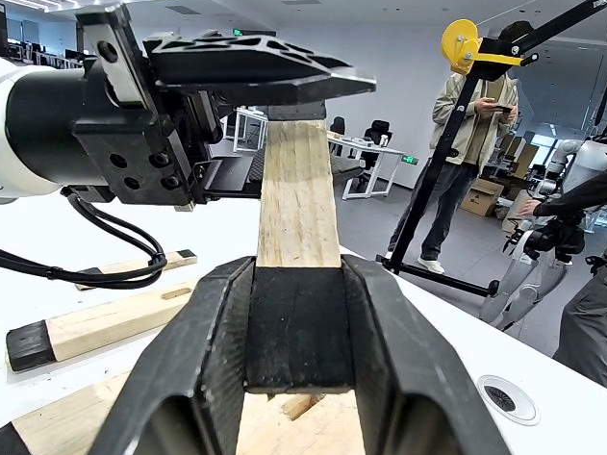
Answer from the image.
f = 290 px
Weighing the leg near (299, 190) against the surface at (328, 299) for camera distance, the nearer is the surface at (328, 299).
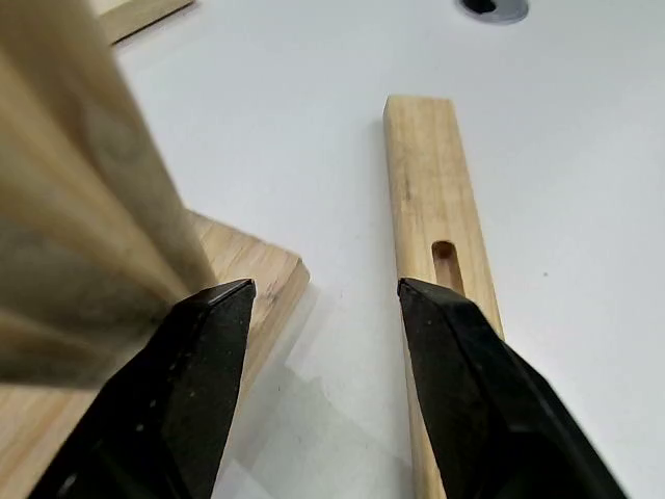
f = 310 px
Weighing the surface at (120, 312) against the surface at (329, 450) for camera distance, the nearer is the surface at (120, 312).
